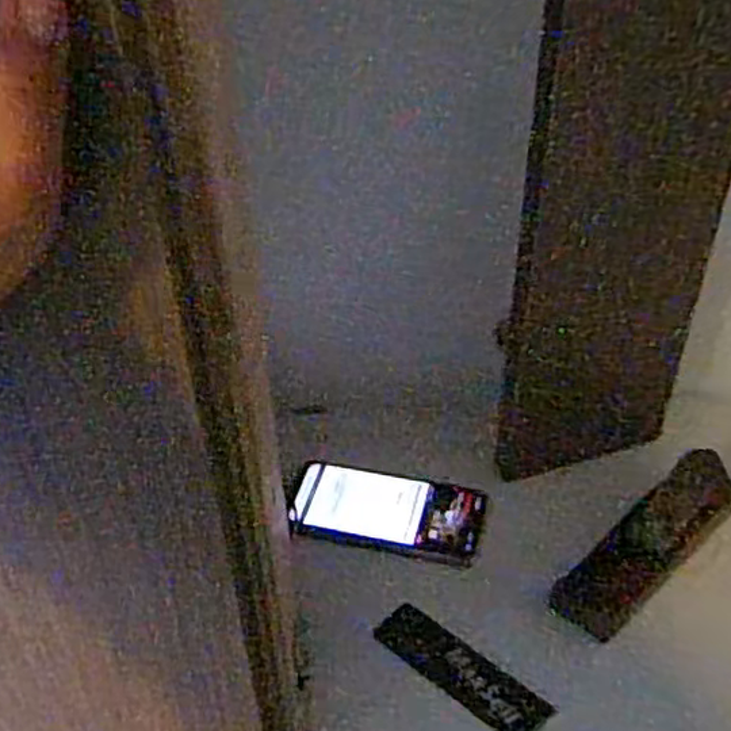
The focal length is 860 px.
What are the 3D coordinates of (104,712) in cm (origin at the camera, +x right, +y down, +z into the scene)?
(-35.6, 47.6, 111.4)

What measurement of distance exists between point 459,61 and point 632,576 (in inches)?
16.13

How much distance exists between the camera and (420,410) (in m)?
0.769

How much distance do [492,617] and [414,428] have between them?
175mm

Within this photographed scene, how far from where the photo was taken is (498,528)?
2.422ft

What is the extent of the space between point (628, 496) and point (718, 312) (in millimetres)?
204

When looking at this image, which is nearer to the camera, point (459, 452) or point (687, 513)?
point (687, 513)

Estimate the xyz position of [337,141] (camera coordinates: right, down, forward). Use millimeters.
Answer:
(-25, -180, 715)

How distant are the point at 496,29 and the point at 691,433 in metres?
0.412

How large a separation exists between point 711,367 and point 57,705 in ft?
3.004

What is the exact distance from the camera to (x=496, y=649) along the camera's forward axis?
2.347 feet

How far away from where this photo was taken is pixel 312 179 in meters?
0.732

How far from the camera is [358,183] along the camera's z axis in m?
0.727

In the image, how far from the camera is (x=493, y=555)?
0.738 m

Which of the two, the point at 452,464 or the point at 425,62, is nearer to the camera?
the point at 425,62

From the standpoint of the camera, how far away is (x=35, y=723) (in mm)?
1104

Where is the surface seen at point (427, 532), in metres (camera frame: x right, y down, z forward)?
(0.049, 0.138, 0.706)

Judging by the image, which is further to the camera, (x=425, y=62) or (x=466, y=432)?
(x=466, y=432)

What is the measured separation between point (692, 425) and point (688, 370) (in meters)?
0.051

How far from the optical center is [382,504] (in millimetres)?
750

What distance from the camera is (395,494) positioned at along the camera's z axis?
754 mm
